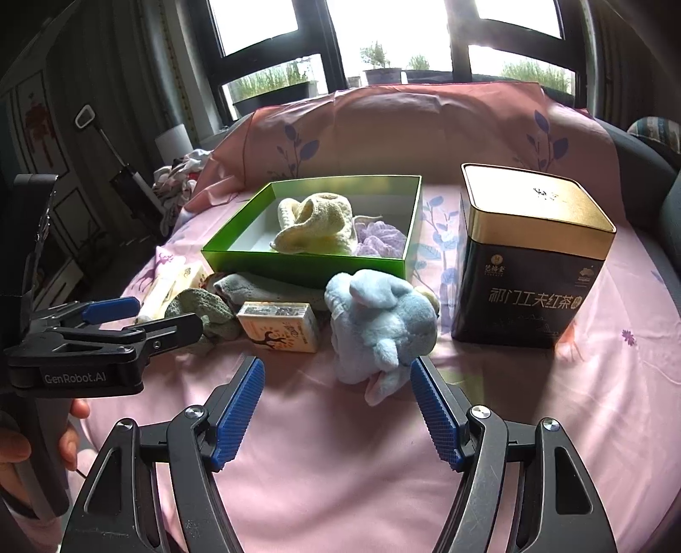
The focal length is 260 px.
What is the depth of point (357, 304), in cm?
18.8
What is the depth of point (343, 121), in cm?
51.4
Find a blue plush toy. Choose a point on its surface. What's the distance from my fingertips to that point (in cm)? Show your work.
Where the fingertips would meet: pixel (340, 363), depth ~ 12.9 cm
Blue plush toy: pixel (382, 325), depth ~ 18.3 cm
Ahead = object depth - fingertip depth = 18.3 - 12.9 = 5.4 cm
Right of the fingertips ~ 3.0 cm
Down from the fingertips ~ -1.3 cm
Distance = sqrt(ahead**2 + right**2 + down**2) = sqrt(5.4**2 + 3.0**2 + (-1.3)**2) = 6.3 cm
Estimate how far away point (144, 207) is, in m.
1.074
